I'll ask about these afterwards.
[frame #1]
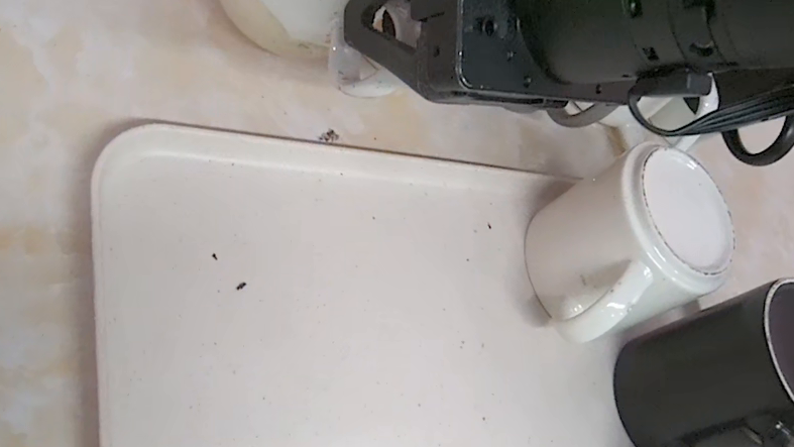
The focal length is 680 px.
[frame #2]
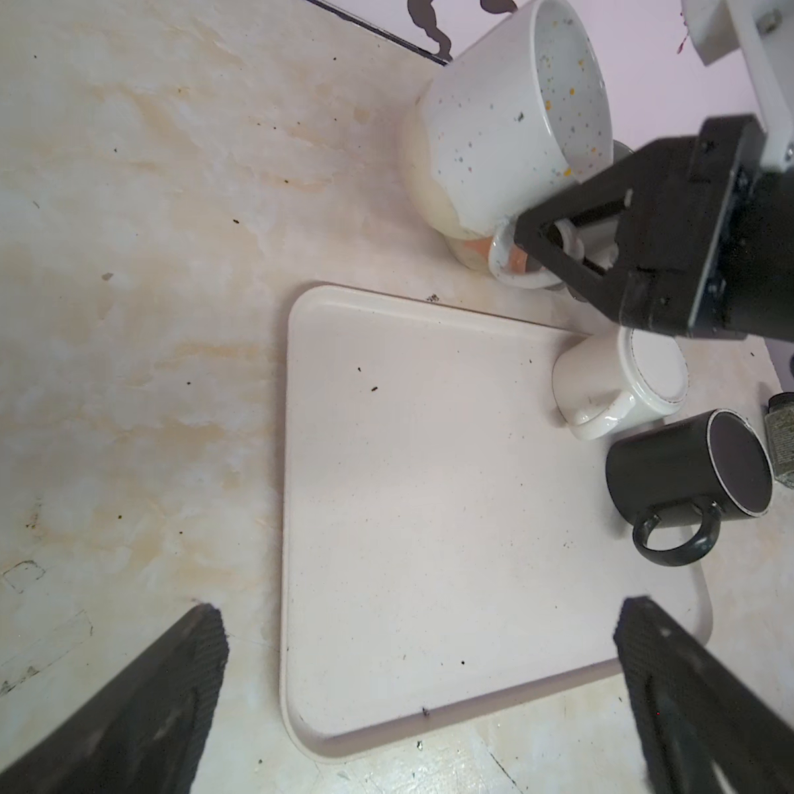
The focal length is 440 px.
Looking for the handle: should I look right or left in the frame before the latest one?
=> right
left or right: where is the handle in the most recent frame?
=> right
